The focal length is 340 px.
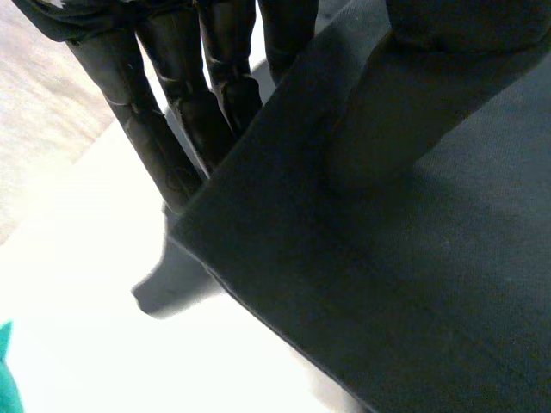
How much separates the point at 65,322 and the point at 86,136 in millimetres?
433

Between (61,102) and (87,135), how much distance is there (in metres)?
0.07

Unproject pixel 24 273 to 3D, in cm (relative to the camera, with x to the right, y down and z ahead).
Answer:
(-34.1, 8.7, 45.4)

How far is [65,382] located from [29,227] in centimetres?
39.5

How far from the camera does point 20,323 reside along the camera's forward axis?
0.37 meters

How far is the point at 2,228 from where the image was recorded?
0.57 m

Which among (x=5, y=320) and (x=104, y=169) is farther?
(x=104, y=169)

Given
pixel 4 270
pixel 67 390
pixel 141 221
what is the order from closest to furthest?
pixel 67 390 → pixel 141 221 → pixel 4 270

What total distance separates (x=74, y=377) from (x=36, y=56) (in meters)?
0.55

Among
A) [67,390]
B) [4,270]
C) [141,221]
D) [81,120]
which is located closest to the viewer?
[67,390]

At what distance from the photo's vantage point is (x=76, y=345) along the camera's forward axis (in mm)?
297

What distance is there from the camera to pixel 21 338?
0.34m

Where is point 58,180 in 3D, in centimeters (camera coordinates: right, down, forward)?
(-40.3, -5.4, 62.2)

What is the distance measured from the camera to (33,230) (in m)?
0.54

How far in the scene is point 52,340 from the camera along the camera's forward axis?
0.32m

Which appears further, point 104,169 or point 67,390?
point 104,169

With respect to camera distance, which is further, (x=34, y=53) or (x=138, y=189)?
(x=34, y=53)

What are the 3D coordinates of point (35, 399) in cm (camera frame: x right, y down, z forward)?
(-19.9, 15.7, 27.7)

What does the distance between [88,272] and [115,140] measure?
12.25 inches

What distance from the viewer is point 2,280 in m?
0.48

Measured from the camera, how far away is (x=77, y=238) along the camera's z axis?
428mm

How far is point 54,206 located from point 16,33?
0.941 feet

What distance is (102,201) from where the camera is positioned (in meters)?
0.46
